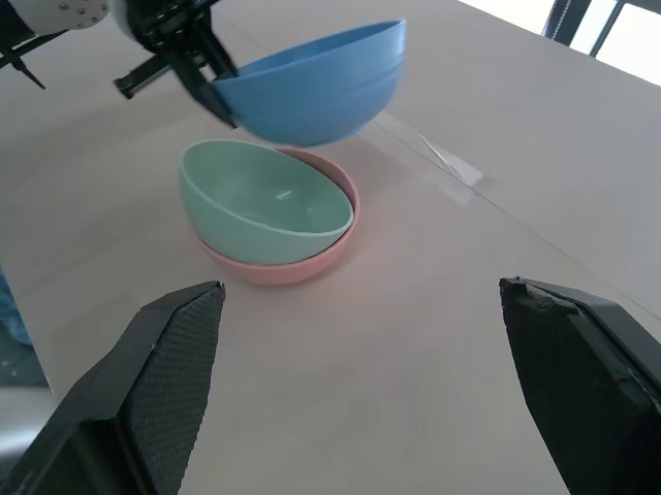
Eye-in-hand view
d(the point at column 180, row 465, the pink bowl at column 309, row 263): 22.4 centimetres
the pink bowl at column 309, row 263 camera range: 29.4 centimetres
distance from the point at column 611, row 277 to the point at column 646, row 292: 2.8 centimetres
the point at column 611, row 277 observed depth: 35.3 centimetres
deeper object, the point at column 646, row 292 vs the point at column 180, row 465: The point at column 646, row 292
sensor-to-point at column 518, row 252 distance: 36.6 centimetres
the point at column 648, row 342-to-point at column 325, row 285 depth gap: 26.7 centimetres
